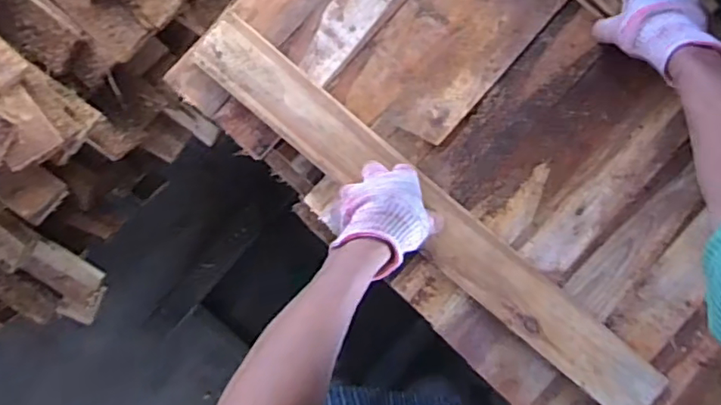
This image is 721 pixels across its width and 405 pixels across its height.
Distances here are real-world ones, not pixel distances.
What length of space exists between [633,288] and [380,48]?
1.342 ft

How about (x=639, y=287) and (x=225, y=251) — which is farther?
(x=225, y=251)

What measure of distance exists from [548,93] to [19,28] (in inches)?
30.52

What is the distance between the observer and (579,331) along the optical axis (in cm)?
64.0

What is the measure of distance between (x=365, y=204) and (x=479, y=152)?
175mm

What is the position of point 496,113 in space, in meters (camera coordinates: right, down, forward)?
(0.161, -0.104, 0.654)

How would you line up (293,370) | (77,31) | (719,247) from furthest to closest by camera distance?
(77,31) > (293,370) > (719,247)

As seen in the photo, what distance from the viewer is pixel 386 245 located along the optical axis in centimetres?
51.2

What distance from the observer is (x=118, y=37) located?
2.864ft

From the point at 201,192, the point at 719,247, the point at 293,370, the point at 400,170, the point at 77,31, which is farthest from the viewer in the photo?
the point at 201,192

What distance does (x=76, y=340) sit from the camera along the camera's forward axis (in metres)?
1.46

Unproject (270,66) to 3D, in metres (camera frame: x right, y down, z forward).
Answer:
(-0.100, -0.154, 0.646)

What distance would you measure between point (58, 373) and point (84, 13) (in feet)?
3.35

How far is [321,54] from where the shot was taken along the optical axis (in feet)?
2.15

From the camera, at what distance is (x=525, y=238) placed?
65.7 centimetres

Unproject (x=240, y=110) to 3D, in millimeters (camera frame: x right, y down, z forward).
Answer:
(-135, -105, 658)

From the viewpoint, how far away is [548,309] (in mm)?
639

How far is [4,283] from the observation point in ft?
3.44

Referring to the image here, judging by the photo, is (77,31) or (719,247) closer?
(719,247)

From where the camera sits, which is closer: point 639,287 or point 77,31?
point 639,287

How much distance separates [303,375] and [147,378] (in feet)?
3.77

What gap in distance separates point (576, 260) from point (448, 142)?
0.671 ft

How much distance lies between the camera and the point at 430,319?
666 millimetres
